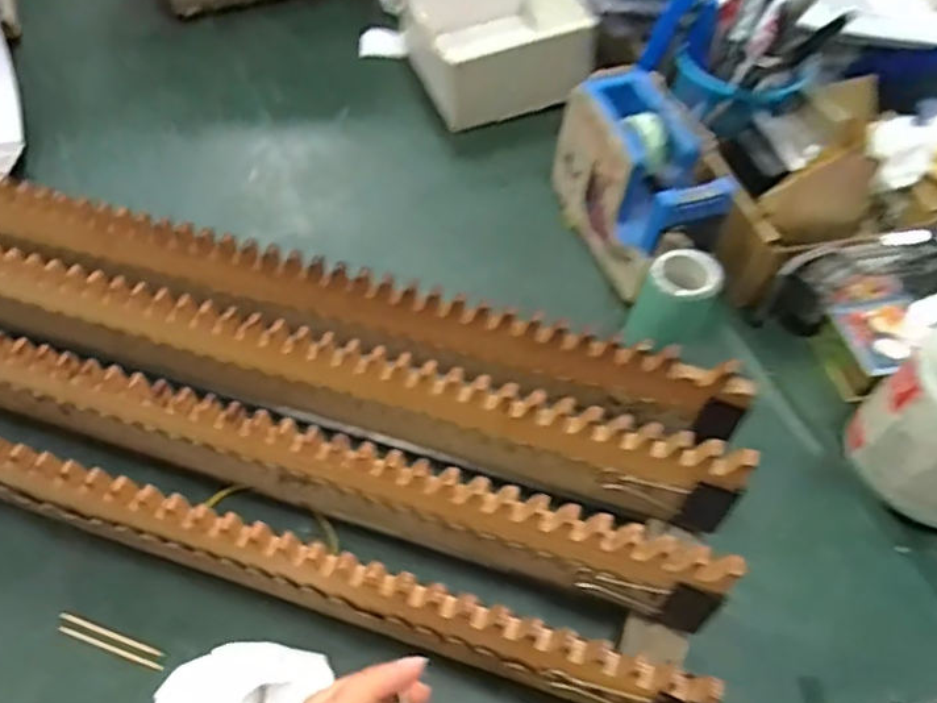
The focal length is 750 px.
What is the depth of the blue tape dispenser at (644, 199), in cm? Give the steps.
Endpoints: (591, 75), (708, 249)
Physical size ≈ 13.7 cm
Size in the image = sqrt((708 - 591)^2 + (249 - 75)^2) = 210 px
Distance from the camera = focal length * physical size / size in the image = 750 * 13.7 / 210 = 48.9 cm
